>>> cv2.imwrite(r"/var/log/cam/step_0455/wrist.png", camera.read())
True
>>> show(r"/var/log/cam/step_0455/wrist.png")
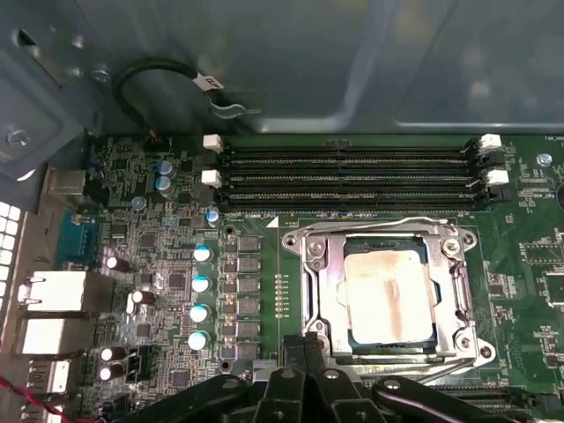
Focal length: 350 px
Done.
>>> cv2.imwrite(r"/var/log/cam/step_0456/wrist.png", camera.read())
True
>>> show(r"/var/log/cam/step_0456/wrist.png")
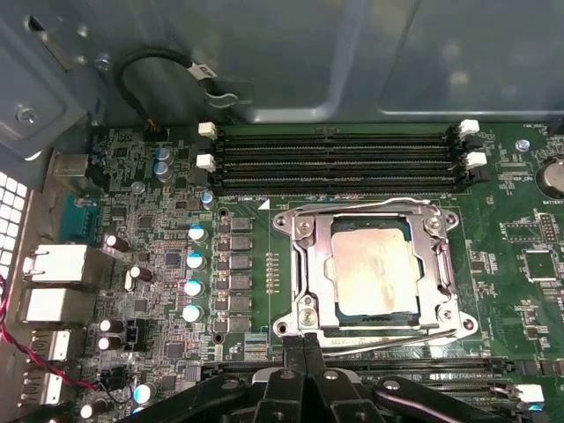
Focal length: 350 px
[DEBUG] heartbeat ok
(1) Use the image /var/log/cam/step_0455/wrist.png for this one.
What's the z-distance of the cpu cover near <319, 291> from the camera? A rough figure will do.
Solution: around 170 mm
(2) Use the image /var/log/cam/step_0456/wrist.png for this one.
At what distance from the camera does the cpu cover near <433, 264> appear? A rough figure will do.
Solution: around 180 mm
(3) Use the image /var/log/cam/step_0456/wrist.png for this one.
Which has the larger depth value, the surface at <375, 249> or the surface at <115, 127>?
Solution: the surface at <115, 127>
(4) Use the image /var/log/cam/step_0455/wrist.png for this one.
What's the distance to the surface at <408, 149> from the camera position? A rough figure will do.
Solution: around 196 mm
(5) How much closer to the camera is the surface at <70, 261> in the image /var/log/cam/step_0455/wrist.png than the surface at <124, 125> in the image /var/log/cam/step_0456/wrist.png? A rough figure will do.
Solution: 38 mm
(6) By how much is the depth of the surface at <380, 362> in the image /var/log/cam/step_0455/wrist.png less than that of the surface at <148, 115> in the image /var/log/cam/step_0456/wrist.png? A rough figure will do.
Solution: 32 mm
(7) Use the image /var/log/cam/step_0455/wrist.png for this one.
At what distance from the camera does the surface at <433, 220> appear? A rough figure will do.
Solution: around 183 mm
